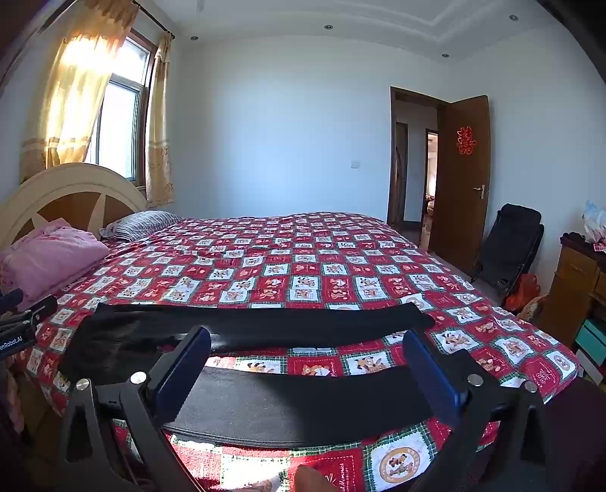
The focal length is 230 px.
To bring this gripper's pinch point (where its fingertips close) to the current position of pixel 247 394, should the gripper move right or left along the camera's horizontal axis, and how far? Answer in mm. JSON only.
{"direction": "left", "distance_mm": 91}

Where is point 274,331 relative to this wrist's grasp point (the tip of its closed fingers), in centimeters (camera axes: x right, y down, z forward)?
(-6.3, 10.9, 33.1)

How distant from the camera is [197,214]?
96.82 inches

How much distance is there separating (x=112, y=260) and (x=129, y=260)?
0.113 m

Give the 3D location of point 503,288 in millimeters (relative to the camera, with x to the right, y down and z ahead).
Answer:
(1669, 239, 1415)

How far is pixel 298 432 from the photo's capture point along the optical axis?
257mm

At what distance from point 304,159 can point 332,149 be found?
13.13 inches

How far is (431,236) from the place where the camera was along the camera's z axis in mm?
2938

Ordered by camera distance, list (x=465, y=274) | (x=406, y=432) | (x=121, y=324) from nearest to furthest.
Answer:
1. (x=406, y=432)
2. (x=121, y=324)
3. (x=465, y=274)

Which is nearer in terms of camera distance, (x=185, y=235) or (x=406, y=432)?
(x=406, y=432)

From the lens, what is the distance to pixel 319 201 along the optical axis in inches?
99.60

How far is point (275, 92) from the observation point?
2.039 m

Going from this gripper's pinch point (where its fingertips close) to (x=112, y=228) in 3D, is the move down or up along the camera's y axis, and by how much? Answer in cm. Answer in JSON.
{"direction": "up", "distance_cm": 25.1}

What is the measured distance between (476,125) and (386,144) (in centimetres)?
112.9

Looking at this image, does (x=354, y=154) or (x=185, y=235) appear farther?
(x=354, y=154)

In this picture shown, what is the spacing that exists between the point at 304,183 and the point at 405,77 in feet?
6.259

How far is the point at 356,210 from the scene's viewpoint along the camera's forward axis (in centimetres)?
259.1

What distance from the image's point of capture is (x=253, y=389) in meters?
0.323

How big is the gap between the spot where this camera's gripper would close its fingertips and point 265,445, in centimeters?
24.8

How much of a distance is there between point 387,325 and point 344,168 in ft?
7.463

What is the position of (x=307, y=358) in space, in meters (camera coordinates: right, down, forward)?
(0.004, 0.180, 0.403)

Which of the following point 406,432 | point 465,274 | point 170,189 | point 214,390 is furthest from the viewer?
point 465,274

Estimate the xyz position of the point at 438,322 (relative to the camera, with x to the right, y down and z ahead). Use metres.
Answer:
(0.304, 0.141, 0.454)

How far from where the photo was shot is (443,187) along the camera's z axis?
8.287ft

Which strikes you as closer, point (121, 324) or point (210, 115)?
point (121, 324)

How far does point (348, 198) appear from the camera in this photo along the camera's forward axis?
2.541m

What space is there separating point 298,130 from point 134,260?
2.107 meters
